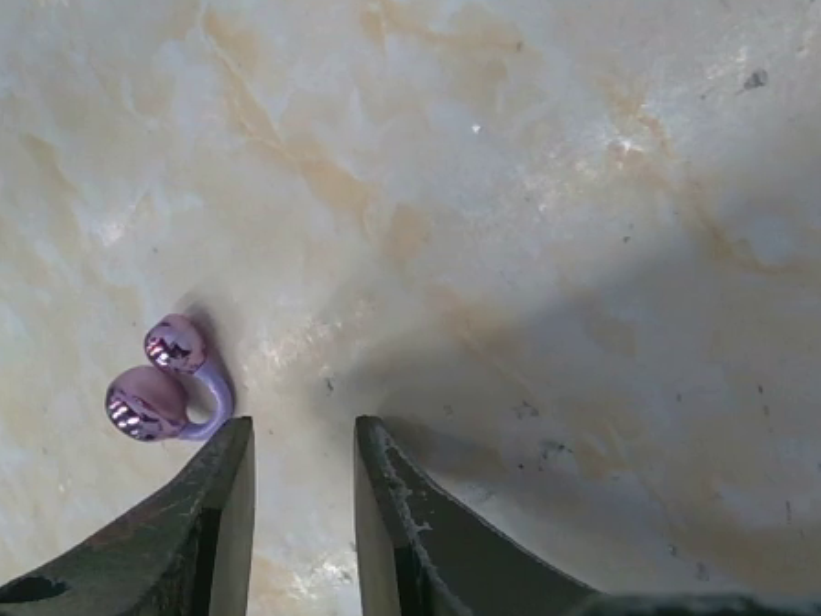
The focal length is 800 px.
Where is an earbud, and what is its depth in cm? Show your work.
Location: (145, 398)
Edge pixels: (128, 435), (211, 352)
Size in the image = sqrt((211 - 128)^2 + (435 - 352)^2) = 117 px
Actual size ≈ 2.6 cm
Depth = focal length * actual size / size in the image = 800 * 2.6 / 117 = 17.8 cm
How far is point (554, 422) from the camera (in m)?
0.126
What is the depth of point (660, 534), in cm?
12.0
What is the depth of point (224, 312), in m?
0.168
